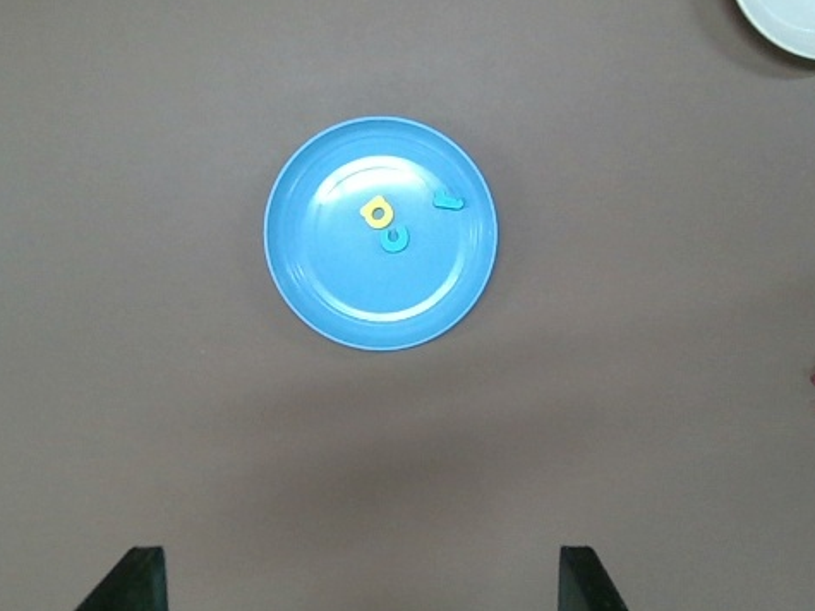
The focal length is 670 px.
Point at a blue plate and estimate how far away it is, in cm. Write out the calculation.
Pixel: (380, 217)
Edge pixels: (380, 117), (380, 349)
Size in the image = 349 - 117 = 232 px
Real size ≈ 19.6 cm
Distance from the camera = focal length * real size / size in the image = 670 * 19.6 / 232 = 56.6 cm
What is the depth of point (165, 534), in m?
0.623
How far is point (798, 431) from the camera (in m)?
0.619
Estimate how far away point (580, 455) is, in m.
0.618
